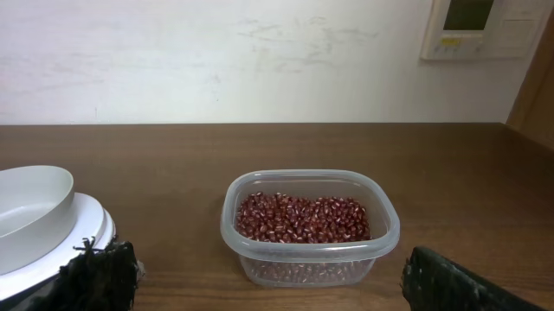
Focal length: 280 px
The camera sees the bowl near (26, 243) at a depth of 9.1 inches.
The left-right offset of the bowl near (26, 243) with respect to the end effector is 8.1 inches to the left.
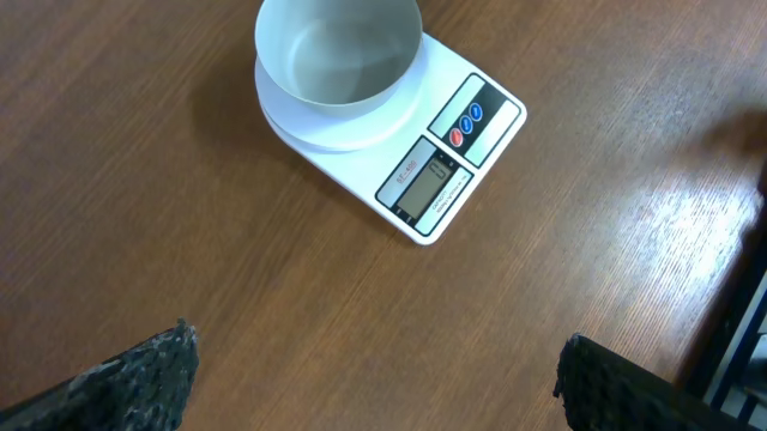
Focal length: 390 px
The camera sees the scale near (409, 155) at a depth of 12.7 inches.
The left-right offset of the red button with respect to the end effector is 2.4 inches to the right.
